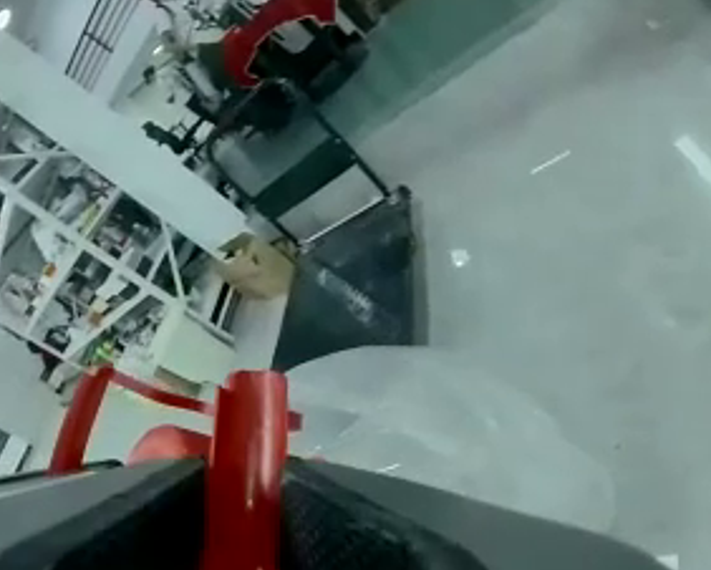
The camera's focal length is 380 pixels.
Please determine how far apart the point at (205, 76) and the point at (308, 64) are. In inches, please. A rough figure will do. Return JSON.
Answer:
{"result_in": 39}
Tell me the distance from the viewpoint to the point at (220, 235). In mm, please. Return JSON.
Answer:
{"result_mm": 2098}
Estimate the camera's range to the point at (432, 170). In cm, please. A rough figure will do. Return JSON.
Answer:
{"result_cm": 177}
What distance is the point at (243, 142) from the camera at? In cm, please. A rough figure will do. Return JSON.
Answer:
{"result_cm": 394}
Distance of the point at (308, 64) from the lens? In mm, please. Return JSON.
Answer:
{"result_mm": 3199}
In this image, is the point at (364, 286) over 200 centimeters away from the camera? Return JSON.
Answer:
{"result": false}
